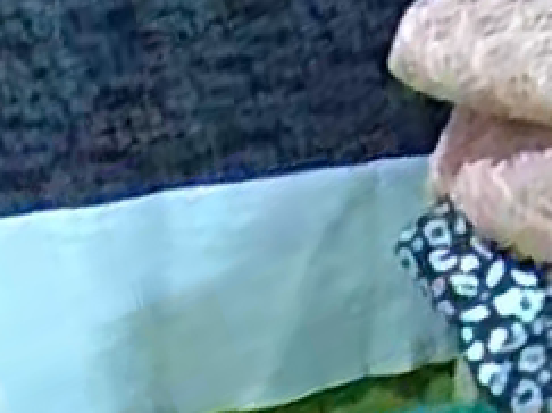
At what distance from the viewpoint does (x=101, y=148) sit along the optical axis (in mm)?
1182

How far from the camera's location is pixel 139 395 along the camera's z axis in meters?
1.298

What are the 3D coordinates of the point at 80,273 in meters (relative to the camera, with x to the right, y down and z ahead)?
(-0.159, 0.056, 1.225)

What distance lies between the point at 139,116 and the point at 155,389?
10.17 inches

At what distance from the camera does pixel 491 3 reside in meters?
0.974

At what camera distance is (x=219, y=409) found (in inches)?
53.12

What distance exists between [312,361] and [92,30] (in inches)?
15.82

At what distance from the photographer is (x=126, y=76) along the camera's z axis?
46.40 inches

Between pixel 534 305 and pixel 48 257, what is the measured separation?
42.4 centimetres

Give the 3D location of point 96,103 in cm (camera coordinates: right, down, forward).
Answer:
(-13.8, -8.0, 117.1)

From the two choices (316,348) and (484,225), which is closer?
(484,225)

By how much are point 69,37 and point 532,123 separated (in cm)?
38.4

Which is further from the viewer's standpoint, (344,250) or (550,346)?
(344,250)

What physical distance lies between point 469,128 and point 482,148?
18 mm

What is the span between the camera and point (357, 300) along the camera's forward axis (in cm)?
136.4

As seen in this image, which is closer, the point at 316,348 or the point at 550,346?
the point at 550,346

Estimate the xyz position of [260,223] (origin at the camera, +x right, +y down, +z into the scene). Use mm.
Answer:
(-13, 15, 1286)

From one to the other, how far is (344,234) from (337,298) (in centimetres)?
6.9

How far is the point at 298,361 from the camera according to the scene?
4.515ft

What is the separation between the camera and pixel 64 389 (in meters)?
1.270

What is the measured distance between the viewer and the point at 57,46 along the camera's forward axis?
3.741 feet
